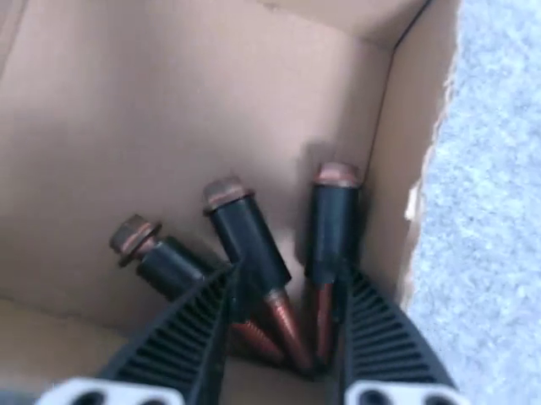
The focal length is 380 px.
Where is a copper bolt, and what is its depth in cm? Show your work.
Position in the image: (276, 299)
Endpoints: (272, 290), (308, 374)
Apparent span = √((308 - 272)² + (374 - 290)²) = 91 px
True span ≈ 3.2 cm
Distance from the camera = focal length · true span / apparent span = 380 · 3.2 / 91 = 13.4 cm
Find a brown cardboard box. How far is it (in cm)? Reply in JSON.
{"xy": [133, 101], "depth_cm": 15.1}
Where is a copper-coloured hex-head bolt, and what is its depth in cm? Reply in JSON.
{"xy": [133, 238], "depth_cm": 13.6}
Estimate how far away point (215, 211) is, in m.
0.134
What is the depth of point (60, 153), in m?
0.147
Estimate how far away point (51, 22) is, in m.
0.151
